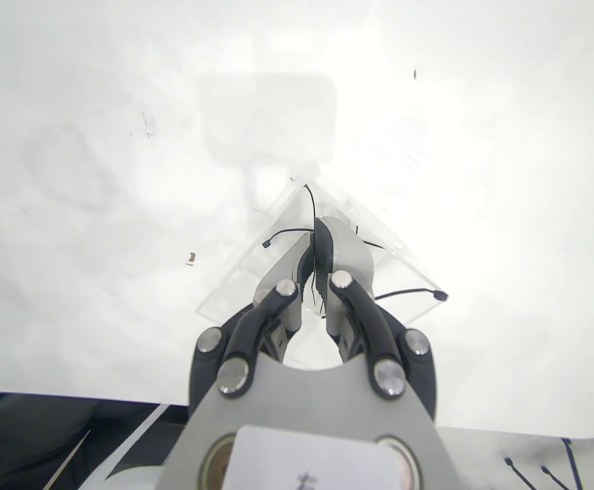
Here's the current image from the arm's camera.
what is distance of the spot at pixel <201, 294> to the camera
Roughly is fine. 6 inches
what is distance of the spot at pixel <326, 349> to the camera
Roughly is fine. 7 inches
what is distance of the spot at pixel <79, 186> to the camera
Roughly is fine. 5 inches
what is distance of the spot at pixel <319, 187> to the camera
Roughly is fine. 5 inches
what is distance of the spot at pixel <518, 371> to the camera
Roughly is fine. 8 inches
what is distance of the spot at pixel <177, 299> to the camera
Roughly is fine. 6 inches
